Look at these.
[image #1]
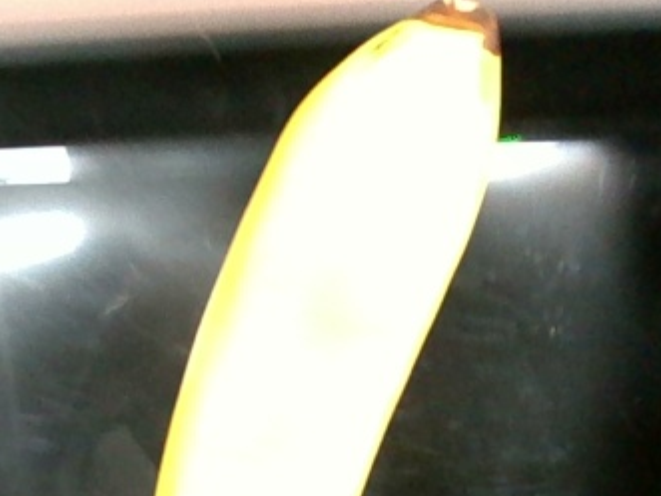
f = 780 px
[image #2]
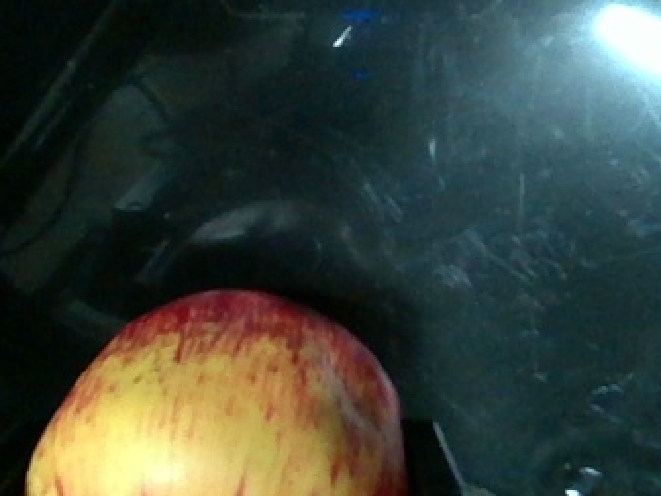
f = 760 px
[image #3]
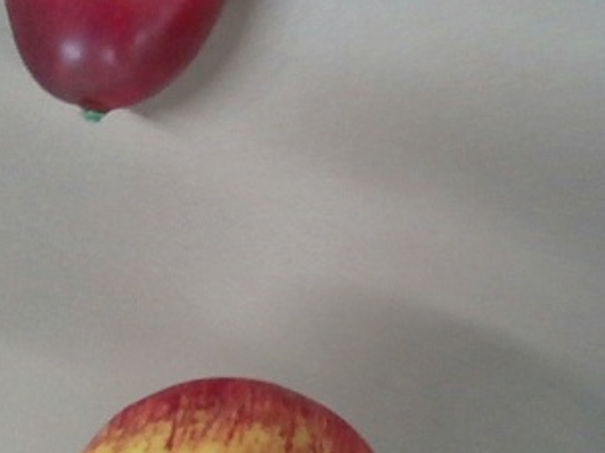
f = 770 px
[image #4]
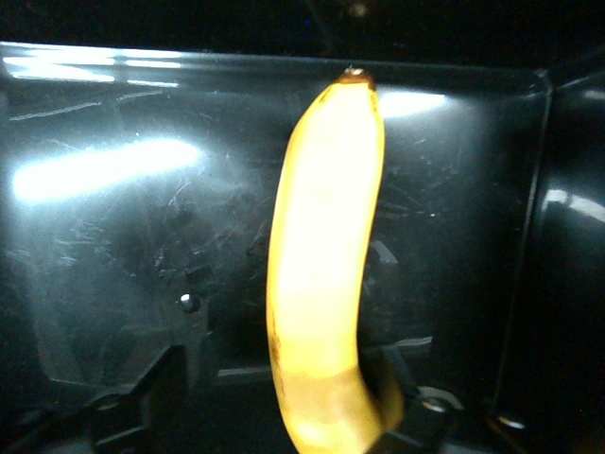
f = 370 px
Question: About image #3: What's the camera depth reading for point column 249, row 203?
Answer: approximately 26.7 centimeters

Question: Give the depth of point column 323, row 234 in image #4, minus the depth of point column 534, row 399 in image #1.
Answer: -11.6 centimeters

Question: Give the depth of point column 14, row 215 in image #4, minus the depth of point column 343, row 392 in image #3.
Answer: -11.9 centimeters

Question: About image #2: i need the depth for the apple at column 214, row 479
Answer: approximately 11.8 centimeters

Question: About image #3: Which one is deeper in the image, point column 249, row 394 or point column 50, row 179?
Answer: point column 50, row 179

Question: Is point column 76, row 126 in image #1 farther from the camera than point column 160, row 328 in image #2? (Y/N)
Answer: Y

